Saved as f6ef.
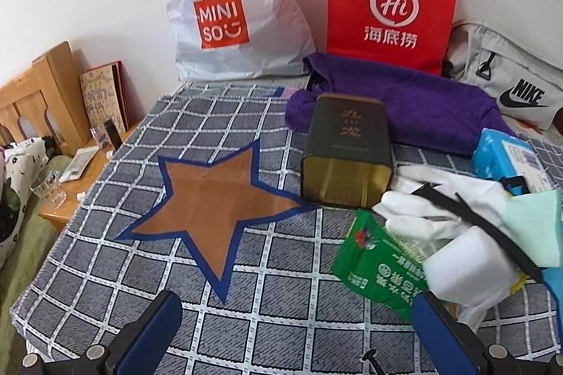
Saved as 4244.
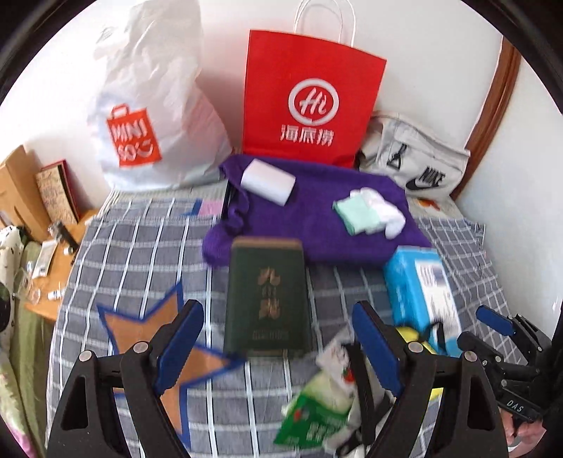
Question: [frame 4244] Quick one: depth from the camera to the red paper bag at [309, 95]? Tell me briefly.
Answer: Maybe 28.7 cm.

